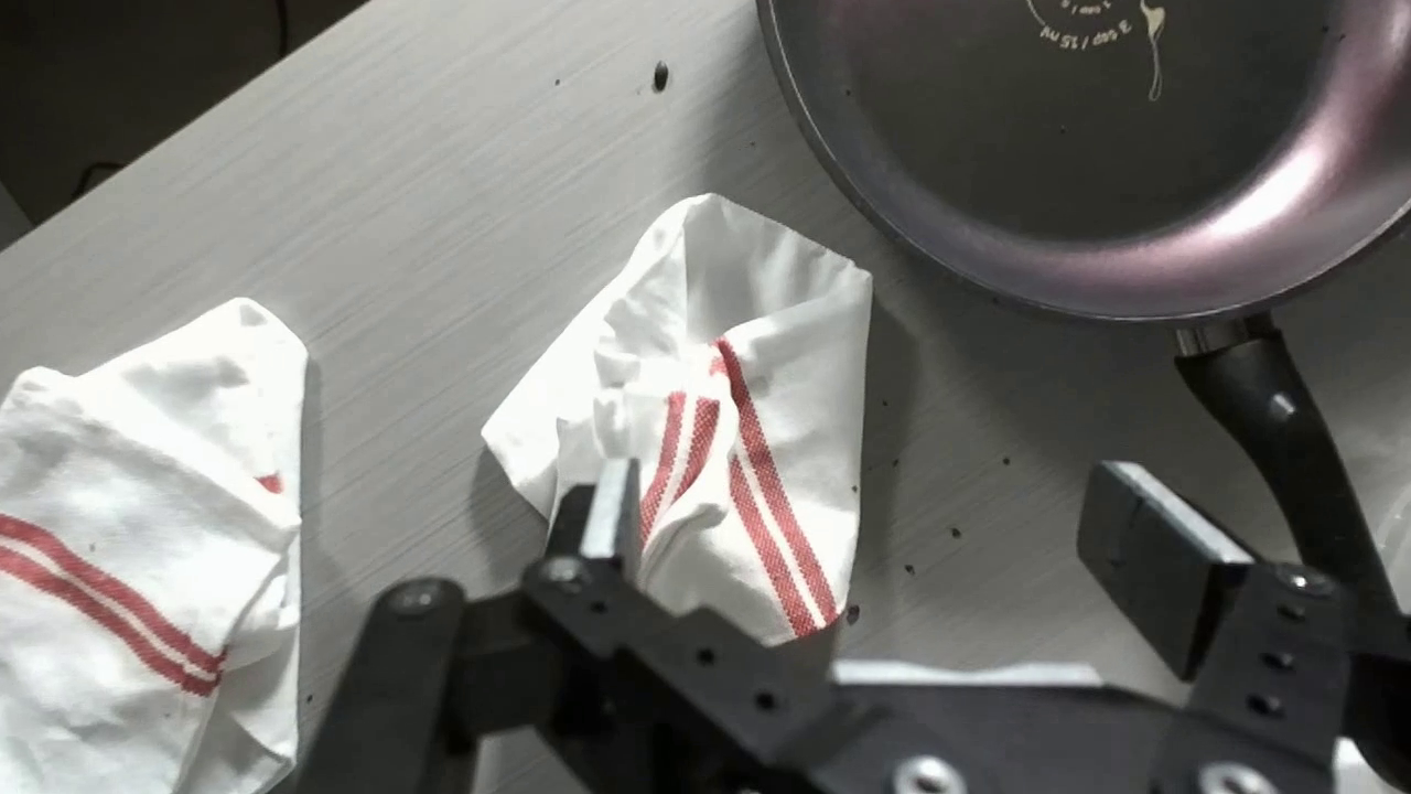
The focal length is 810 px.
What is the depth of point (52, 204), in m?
1.229
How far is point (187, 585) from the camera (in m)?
0.355
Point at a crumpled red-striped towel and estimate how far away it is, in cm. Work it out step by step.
Pixel: (794, 419)
Edge pixels: (589, 303), (860, 514)
Apparent size = √((860 − 589)² + (514 − 303)²) = 343 px
Actual size ≈ 15.4 cm
Distance from the camera = focal length × actual size / apparent size = 810 × 15.4 / 343 = 36.4 cm
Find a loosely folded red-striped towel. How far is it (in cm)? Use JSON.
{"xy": [111, 497], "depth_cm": 36.1}
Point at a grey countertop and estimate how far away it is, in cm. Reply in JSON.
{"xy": [364, 199], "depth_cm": 37.4}
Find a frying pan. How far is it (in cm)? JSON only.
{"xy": [1080, 178], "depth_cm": 36.5}
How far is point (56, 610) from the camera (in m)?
0.363
